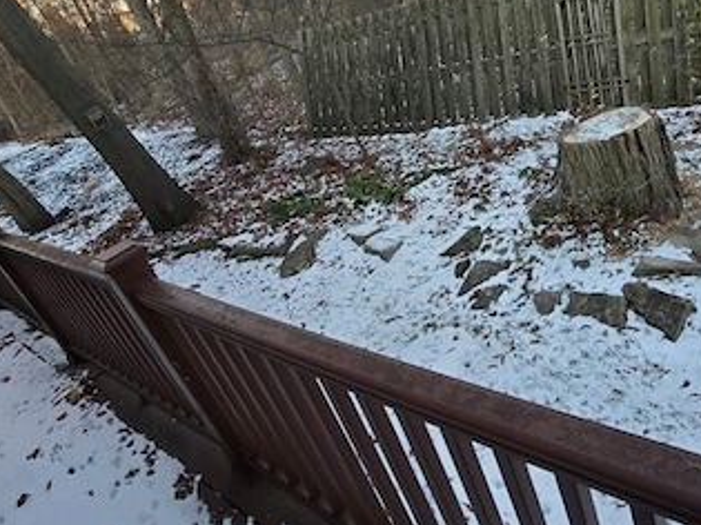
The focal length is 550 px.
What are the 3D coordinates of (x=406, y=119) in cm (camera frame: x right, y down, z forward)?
(75, -182, 681)

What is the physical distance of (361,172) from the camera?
229 inches

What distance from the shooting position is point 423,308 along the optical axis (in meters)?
3.52

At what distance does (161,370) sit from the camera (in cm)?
283

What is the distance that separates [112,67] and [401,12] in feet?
35.4

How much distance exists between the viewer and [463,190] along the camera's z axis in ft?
14.9

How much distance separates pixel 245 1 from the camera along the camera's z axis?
35.9ft

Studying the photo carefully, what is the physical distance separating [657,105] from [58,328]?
510 centimetres

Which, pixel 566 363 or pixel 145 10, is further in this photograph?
pixel 145 10

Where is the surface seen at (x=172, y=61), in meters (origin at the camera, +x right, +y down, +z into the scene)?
(-2.18, -2.60, 7.38)

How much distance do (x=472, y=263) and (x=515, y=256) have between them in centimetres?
29

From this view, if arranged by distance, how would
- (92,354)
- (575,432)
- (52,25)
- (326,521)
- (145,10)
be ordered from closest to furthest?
(575,432), (326,521), (92,354), (145,10), (52,25)

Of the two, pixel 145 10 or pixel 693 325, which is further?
pixel 145 10

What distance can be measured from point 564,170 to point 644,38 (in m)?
2.22

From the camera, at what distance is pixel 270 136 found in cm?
910

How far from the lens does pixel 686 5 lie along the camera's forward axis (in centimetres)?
409

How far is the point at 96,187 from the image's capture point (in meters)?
10.4

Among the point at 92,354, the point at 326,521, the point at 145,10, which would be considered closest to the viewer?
the point at 326,521

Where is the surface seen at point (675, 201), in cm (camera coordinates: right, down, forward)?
(199, -37, 306)

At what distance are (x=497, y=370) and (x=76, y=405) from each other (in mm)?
2685

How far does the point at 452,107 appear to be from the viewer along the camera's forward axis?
20.5 feet

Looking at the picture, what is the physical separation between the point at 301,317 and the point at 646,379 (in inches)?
93.2

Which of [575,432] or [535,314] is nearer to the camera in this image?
[575,432]
